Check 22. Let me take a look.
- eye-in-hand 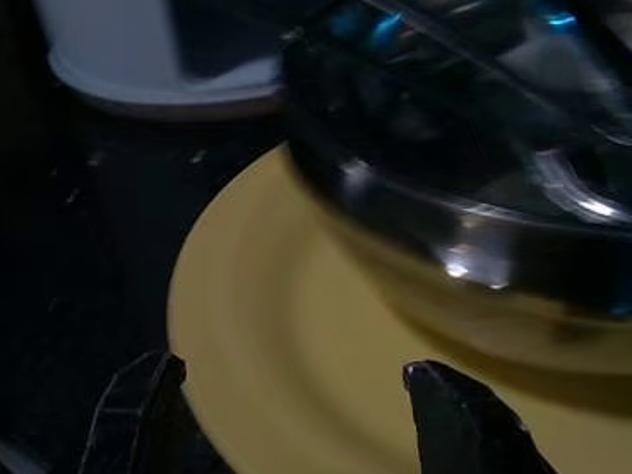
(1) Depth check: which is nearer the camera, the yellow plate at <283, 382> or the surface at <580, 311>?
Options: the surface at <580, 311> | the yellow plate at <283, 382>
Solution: the surface at <580, 311>
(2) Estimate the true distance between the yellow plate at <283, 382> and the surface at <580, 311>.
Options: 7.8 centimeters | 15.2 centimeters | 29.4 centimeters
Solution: 7.8 centimeters
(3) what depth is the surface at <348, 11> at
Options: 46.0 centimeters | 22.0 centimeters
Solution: 22.0 centimeters
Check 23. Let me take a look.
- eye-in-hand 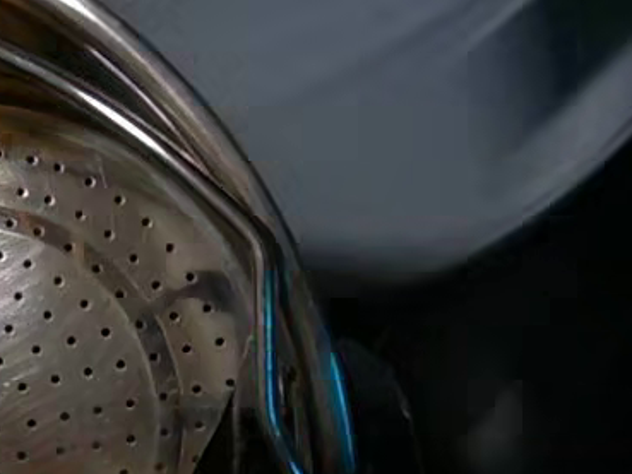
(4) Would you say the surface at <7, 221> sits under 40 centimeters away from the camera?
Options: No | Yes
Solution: Yes
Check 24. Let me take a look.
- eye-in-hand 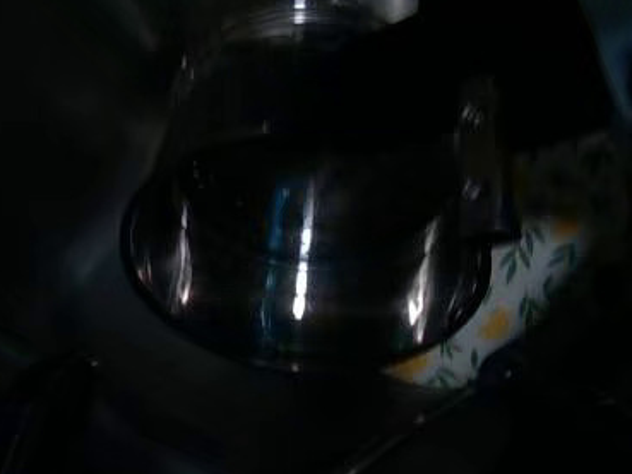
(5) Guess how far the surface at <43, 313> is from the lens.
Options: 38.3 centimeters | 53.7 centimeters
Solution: 38.3 centimeters
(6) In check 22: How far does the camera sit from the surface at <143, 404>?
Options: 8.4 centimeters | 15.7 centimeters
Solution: 8.4 centimeters
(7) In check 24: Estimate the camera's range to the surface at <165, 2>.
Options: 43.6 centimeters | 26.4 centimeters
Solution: 43.6 centimeters
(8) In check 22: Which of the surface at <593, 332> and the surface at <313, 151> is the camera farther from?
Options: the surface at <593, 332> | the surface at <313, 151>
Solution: the surface at <313, 151>
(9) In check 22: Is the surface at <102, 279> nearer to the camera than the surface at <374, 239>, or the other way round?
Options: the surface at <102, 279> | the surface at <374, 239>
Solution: the surface at <374, 239>
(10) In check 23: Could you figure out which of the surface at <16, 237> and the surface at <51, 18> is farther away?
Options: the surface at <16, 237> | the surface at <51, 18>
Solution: the surface at <16, 237>
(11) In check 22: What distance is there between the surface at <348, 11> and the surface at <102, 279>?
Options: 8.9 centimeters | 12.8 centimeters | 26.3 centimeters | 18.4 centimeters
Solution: 12.8 centimeters
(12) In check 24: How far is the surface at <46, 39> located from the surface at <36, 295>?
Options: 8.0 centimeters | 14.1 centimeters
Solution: 14.1 centimeters
